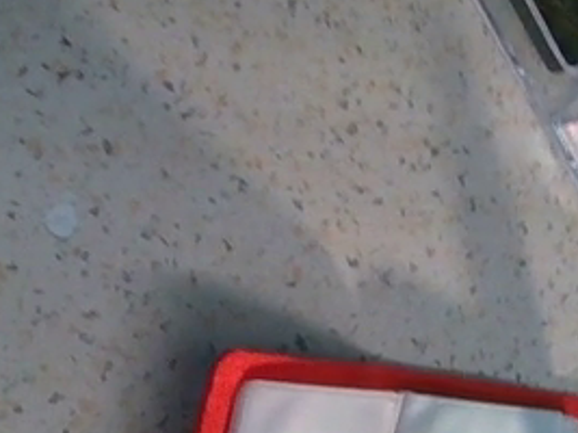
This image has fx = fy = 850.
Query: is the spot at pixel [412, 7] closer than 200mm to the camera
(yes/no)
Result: No
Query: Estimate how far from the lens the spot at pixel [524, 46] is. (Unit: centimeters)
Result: About 26.0cm
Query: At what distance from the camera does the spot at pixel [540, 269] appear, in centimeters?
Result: About 27.0cm
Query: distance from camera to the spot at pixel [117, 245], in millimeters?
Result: About 194mm
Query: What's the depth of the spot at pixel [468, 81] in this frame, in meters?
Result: About 0.251m
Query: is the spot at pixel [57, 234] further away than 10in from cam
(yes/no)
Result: No
